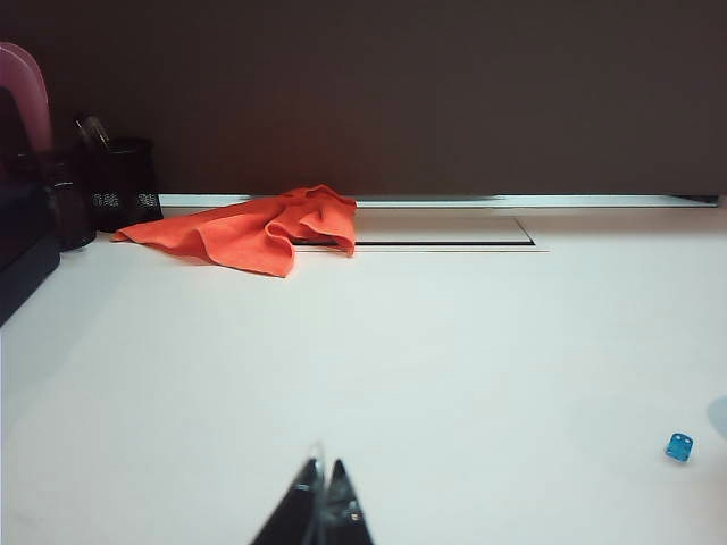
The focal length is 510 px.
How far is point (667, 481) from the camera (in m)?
0.302
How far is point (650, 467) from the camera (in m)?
0.311
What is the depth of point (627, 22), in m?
0.611
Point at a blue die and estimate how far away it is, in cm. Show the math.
Location: (680, 446)
Edges: (673, 460), (686, 434)
Size in the image = √((686 − 673)² + (460 − 434)²) = 29 px
Physical size ≈ 1.8 cm
Distance from the camera = focal length × physical size ÷ size in the image = 510 × 1.8 ÷ 29 = 31.7 cm
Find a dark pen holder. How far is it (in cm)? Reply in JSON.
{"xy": [123, 183], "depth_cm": 62.6}
